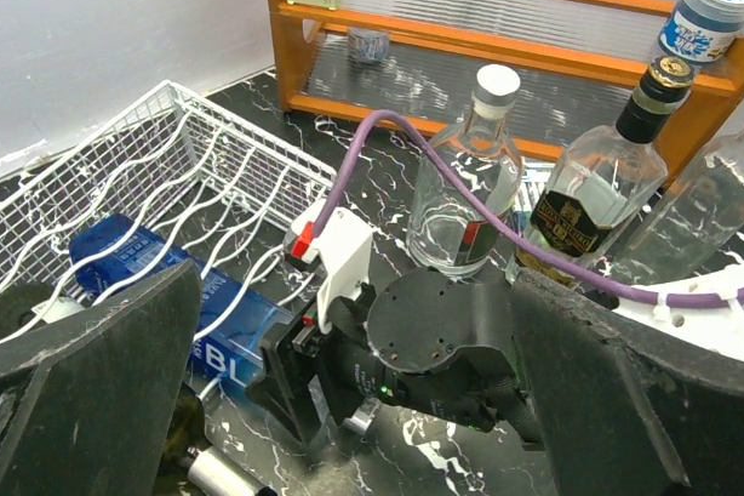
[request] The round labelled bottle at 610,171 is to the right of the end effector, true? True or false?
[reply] true
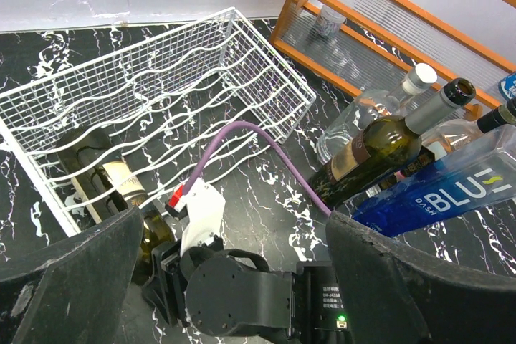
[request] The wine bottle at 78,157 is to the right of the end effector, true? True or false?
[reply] false
